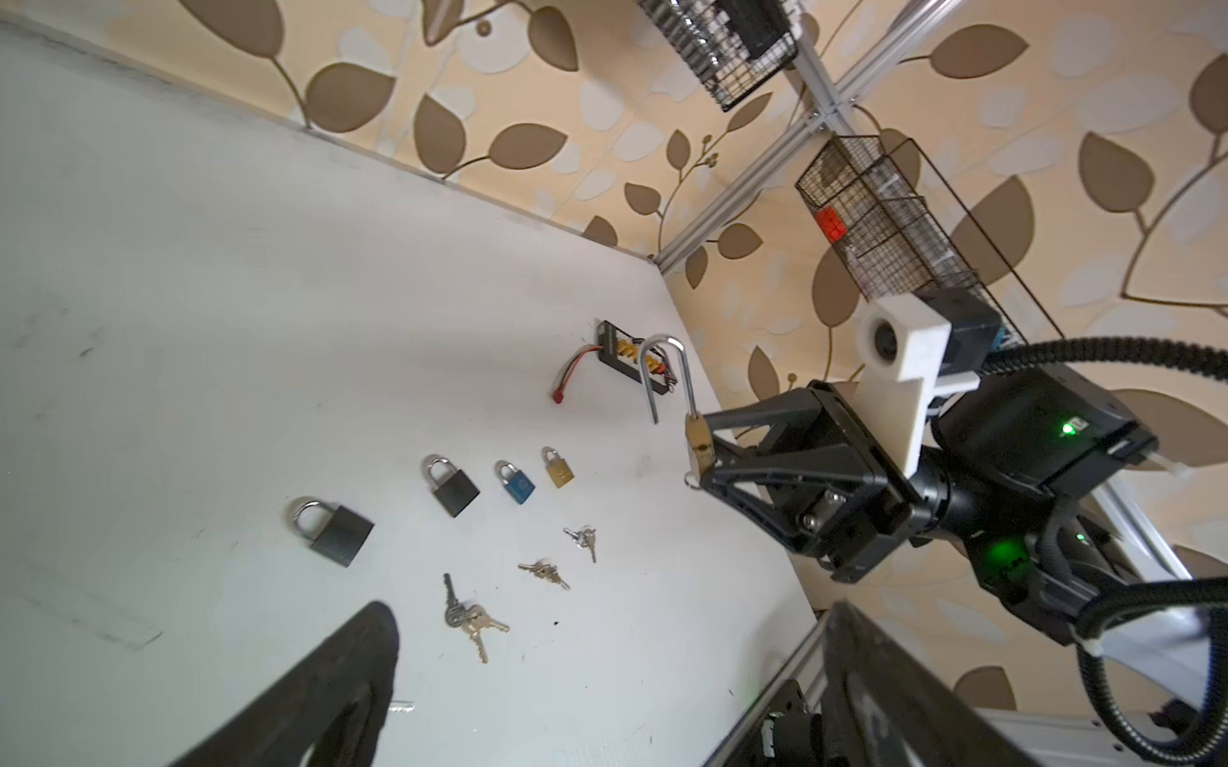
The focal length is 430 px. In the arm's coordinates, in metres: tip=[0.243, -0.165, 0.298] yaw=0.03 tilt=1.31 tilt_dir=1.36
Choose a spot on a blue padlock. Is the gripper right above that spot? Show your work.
Blue padlock: pixel (513, 477)
Going straight down, the gripper lands at: (287, 747)
Error right in the image: about 0.108 m
Error up in the image: about 0.204 m
Image right, in the arm's axes = (cos(yaw), sin(yaw)) = (cos(0.03), sin(0.03)) = (1.000, 0.030)
Image up, in the arm's axes = (-sin(yaw), cos(yaw)) = (-0.030, 1.000)
Move = error right * image right + error up * image up = 0.108 * (1.000, 0.030) + 0.204 * (-0.030, 1.000) = (0.102, 0.207) m
New position = tip + move = (0.243, -0.165) + (0.102, 0.207) = (0.345, 0.042) m
Length of the move = sqrt(0.102^2 + 0.207^2) = 0.231 m
Lined up (within 0.02 m)? 0.231 >= 0.02, so no
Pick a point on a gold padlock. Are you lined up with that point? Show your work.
Gold padlock: pixel (556, 467)
Going straight down, the gripper lands at: (287, 747)
Error right in the image: about 0.156 m
Error up in the image: about 0.233 m
Image right, in the arm's axes = (cos(yaw), sin(yaw)) = (cos(0.03), sin(0.03)) = (1.000, 0.030)
Image up, in the arm's axes = (-sin(yaw), cos(yaw)) = (-0.030, 1.000)
Move = error right * image right + error up * image up = 0.156 * (1.000, 0.030) + 0.233 * (-0.030, 1.000) = (0.149, 0.238) m
New position = tip + move = (0.243, -0.165) + (0.149, 0.238) = (0.392, 0.073) m
Length of the move = sqrt(0.149^2 + 0.238^2) = 0.281 m
Lined up (within 0.02 m)? 0.281 >= 0.02, so no
